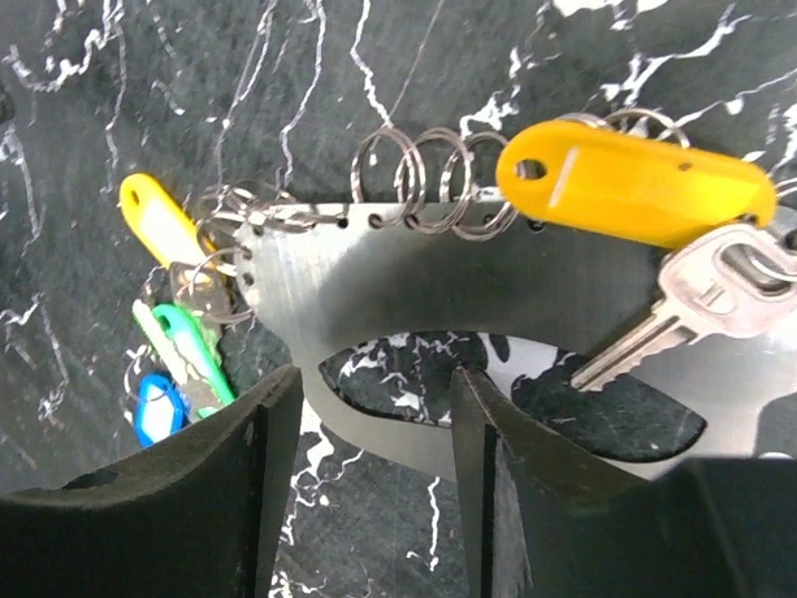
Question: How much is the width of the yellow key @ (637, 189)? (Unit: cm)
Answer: 1.8 centimeters

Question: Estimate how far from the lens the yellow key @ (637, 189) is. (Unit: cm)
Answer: 10.0 centimeters

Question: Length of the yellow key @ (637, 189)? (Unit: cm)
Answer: 4.8 centimeters

